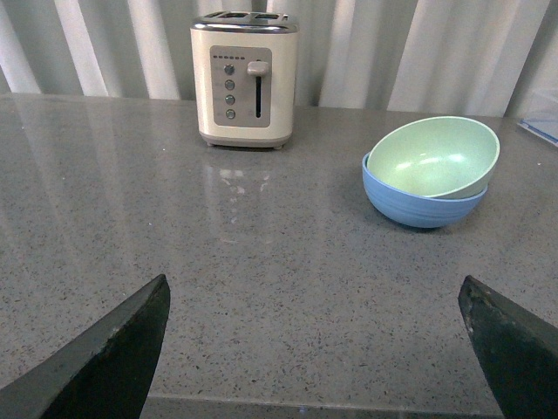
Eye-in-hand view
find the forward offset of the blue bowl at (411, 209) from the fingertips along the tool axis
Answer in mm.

240 mm

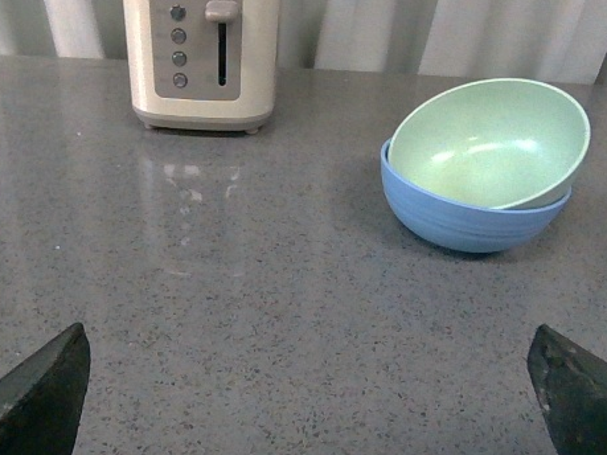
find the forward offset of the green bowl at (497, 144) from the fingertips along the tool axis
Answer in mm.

329 mm

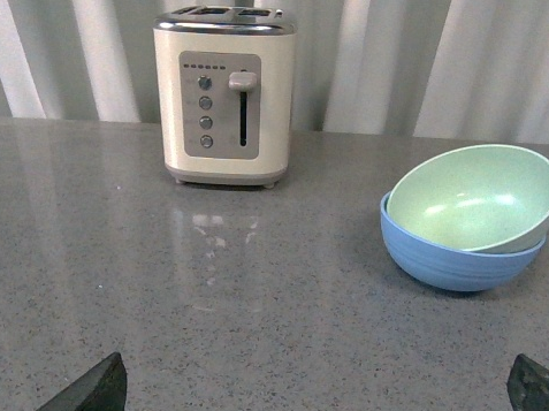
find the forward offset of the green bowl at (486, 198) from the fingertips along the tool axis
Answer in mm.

327 mm

